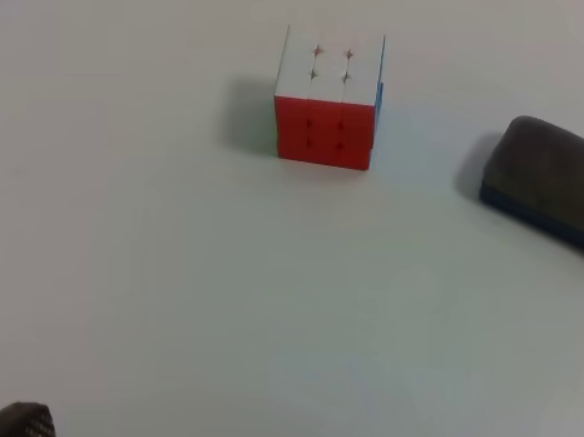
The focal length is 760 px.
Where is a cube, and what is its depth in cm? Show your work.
Pixel: (328, 90)
Edge pixels: (321, 163), (334, 34)
Apparent size = √((334 - 321)² + (163 - 34)²) = 130 px
Physical size ≈ 7.3 cm
Distance from the camera = focal length × physical size / apparent size = 760 × 7.3 / 130 = 42.7 cm
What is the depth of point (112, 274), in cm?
41.3
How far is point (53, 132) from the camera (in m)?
0.46
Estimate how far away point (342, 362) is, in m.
0.39
